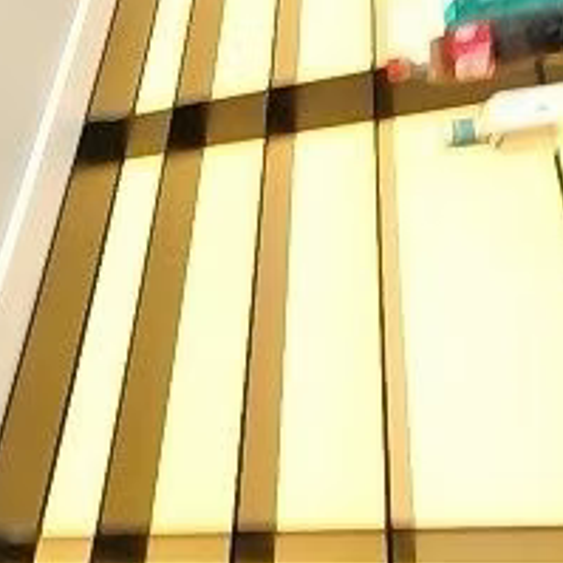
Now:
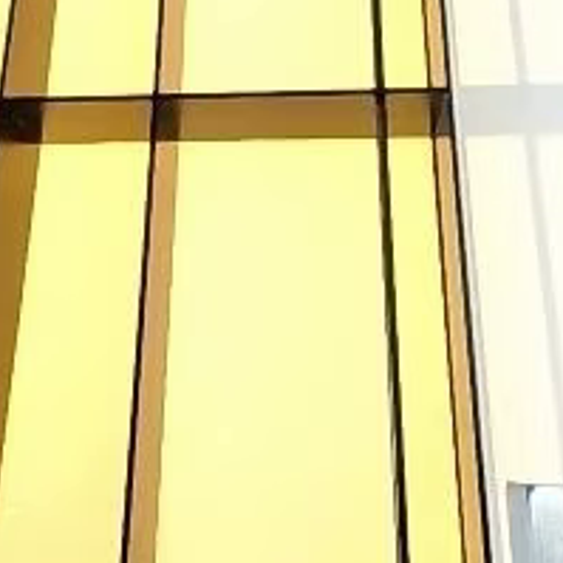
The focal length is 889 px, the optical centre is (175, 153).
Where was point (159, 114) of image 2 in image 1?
[396, 545]
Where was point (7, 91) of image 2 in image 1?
[240, 522]
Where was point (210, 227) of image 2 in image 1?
out of view
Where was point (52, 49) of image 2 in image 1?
[285, 474]
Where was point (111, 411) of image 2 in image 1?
out of view
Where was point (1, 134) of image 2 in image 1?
out of view
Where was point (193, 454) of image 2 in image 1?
out of view
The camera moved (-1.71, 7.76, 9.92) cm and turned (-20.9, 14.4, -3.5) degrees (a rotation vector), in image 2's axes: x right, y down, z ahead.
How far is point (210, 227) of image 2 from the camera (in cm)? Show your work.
Match in image 1: out of view, so can't triangulate
Depth by eye ≈ 78.1 cm
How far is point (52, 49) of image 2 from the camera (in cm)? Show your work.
Match in image 1: (285, 474)
Lens distortion: small
Corrected for the turn = (285, 474) rotated by (20.9, -14.4, 3.5) degrees = (49, 135)
Parallax in y = 135 - 49 = 86 px
Pixels from centre = 135 - 153 = -18 px
Depth = (focal length · move down - pixels from centre · move ahead) / parallax = (889 · 7.76 - (-18) · 9.92) / 86 = (6898.64 - (-178.56)) / 86 = 7077.2 / 86 = 82.3 cm
